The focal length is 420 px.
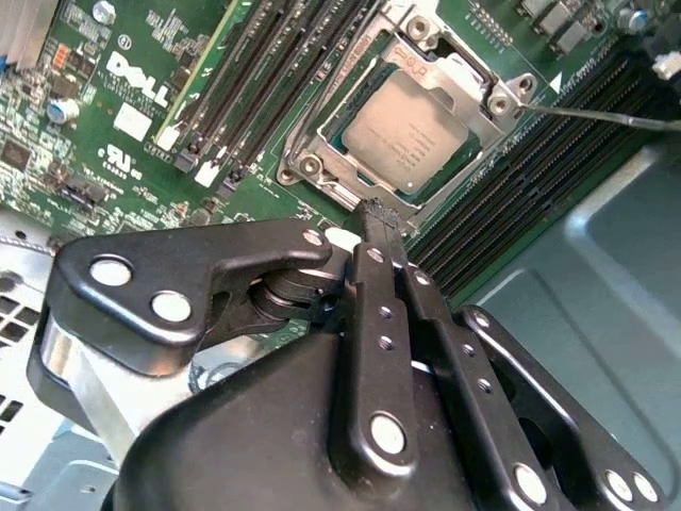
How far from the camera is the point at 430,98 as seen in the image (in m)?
0.168

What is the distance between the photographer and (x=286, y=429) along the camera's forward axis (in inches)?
2.50

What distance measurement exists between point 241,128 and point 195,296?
121 mm

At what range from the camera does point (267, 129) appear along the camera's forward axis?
18.0cm

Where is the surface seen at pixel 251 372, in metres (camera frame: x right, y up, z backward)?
(-0.015, -0.020, -0.072)

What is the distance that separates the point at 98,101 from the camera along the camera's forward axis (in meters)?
0.176

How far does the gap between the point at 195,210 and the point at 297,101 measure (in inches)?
2.87

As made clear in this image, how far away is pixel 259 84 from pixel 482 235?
12.6 cm

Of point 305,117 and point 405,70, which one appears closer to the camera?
point 405,70

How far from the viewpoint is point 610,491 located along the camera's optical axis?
0.078m

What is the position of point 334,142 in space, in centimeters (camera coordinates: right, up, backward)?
(-0.2, 4.8, -18.1)

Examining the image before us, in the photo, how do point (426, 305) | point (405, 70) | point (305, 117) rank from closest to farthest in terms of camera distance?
point (426, 305) → point (405, 70) → point (305, 117)

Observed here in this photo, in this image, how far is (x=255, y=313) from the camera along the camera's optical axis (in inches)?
4.31

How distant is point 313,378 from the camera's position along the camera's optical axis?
75mm

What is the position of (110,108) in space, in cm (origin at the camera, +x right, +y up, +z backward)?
(-9.8, 6.2, -17.8)

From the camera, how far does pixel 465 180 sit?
0.196 m

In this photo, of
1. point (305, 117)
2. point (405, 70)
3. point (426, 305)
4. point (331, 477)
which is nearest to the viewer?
point (331, 477)

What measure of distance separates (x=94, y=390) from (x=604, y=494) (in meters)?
0.092

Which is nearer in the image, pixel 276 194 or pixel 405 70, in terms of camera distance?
pixel 405 70

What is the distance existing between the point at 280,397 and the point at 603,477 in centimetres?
6.5

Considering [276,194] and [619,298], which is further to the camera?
[276,194]

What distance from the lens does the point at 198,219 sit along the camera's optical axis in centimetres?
20.4

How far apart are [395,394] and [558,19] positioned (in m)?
0.158
